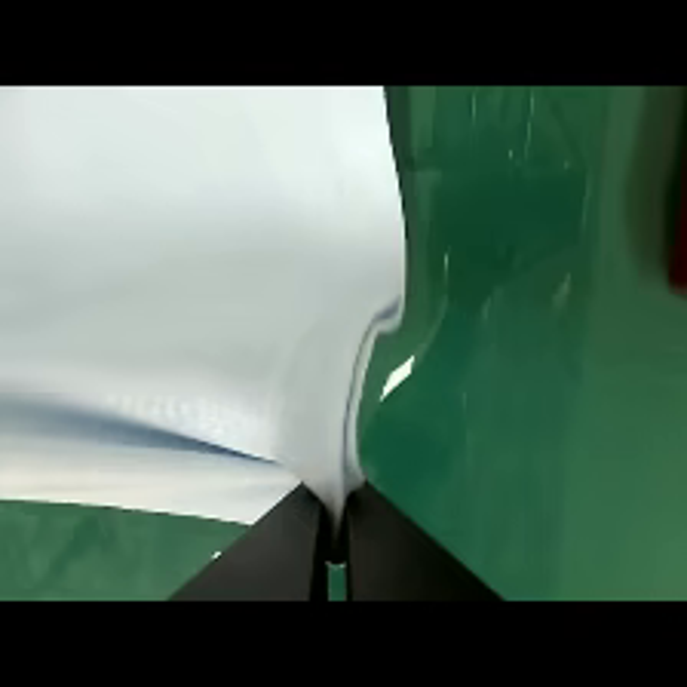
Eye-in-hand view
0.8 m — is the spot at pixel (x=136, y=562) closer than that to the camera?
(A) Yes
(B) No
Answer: (A)
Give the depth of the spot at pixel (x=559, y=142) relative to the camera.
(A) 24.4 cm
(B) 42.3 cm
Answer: (A)
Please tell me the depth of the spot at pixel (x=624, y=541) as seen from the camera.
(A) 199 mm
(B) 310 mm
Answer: (B)
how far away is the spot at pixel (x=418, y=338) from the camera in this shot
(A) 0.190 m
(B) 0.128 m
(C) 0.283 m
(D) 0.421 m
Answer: (C)
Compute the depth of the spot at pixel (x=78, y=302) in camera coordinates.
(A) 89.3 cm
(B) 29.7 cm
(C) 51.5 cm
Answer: (B)
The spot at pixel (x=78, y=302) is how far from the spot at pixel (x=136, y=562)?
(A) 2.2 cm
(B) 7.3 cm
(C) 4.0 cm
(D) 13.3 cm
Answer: (D)
